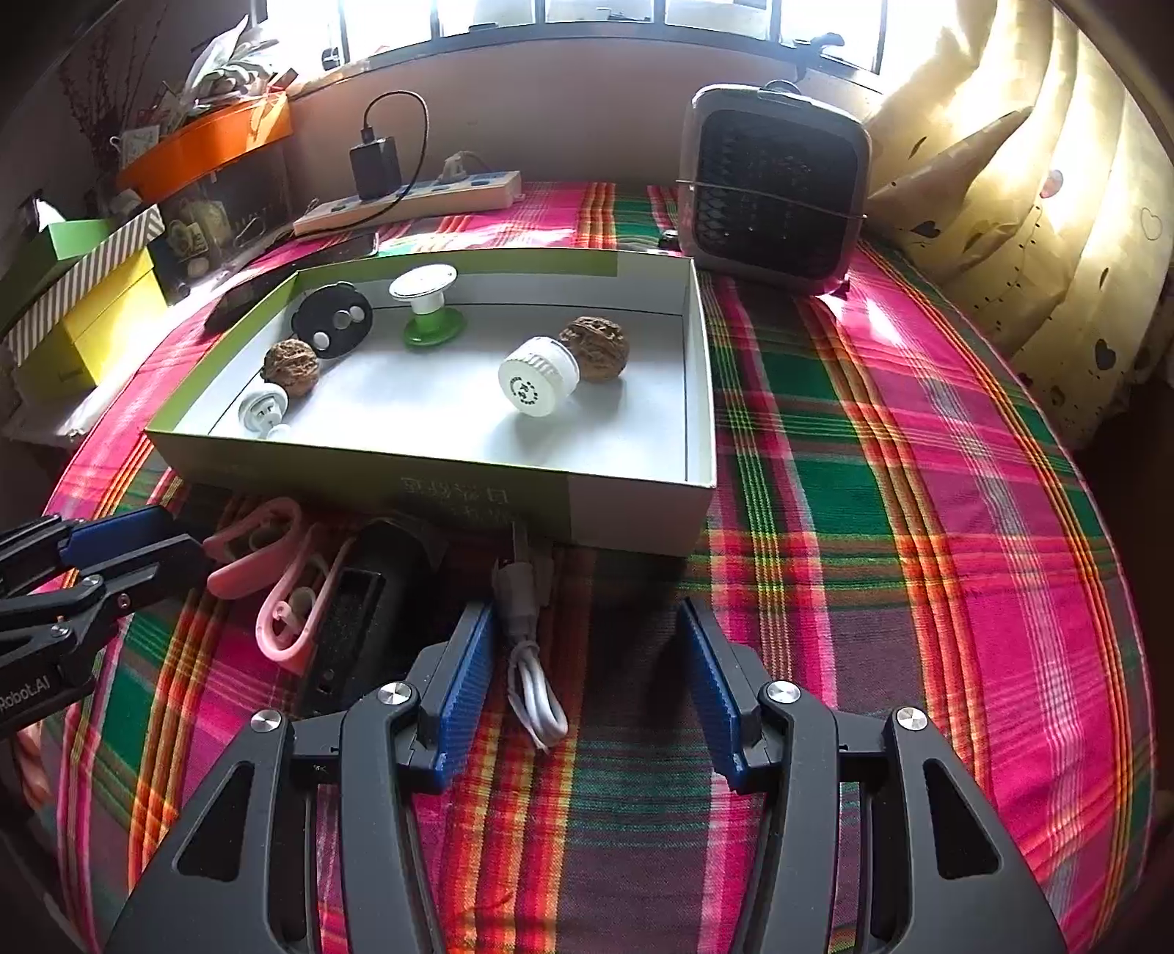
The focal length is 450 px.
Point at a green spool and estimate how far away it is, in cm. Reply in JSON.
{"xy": [430, 309], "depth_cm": 20.1}
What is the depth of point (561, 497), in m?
0.121
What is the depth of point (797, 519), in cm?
14.8
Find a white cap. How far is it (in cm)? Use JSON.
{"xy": [535, 376], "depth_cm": 16.0}
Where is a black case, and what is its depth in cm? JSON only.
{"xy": [360, 624], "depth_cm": 10.4}
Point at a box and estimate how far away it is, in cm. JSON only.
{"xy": [513, 505], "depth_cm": 12.8}
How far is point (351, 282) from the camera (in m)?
0.226
